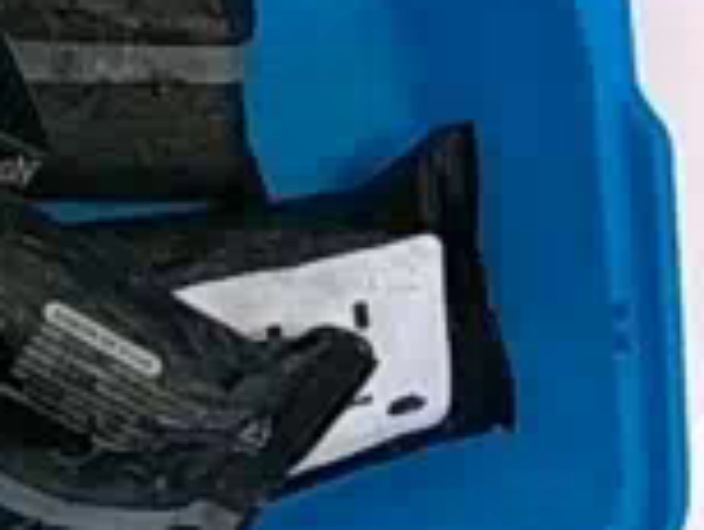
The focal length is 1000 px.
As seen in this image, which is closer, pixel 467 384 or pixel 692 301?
pixel 467 384

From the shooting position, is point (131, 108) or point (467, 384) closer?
point (131, 108)

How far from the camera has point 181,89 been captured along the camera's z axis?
0.223 metres

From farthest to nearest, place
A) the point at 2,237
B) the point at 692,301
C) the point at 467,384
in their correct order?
1. the point at 692,301
2. the point at 467,384
3. the point at 2,237

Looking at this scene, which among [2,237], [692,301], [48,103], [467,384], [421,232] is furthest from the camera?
[692,301]

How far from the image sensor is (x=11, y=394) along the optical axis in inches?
7.26

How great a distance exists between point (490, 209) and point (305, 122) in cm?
5.4

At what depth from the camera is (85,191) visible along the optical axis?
22.7 centimetres

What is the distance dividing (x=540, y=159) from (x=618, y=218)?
0.025 m

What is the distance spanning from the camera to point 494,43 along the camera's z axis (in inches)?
9.66

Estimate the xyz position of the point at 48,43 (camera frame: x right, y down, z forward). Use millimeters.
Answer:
(-61, -44, 205)

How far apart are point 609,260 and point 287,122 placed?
0.091 meters

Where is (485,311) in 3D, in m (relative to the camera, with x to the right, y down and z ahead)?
(0.036, 0.013, 0.265)

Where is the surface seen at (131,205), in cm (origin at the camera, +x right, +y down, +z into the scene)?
(-5.2, -1.4, 24.0)

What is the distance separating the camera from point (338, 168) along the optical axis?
0.895ft

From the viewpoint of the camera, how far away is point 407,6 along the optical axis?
0.266m

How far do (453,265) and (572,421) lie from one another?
5.3 cm

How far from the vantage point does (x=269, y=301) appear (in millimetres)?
235

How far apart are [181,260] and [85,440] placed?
0.054 meters

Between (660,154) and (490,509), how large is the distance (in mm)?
105

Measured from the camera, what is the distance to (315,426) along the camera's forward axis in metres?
0.225

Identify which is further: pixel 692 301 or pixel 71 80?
pixel 692 301

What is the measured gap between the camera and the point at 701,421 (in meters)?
0.361
